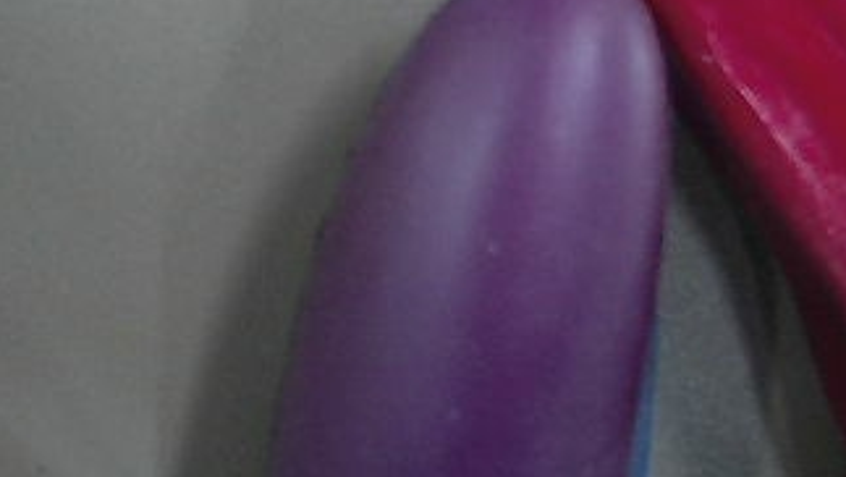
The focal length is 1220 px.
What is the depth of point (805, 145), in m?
0.144
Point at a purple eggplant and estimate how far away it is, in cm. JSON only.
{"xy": [475, 323], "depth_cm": 13.1}
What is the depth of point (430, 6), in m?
0.159
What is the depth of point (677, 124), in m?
0.167
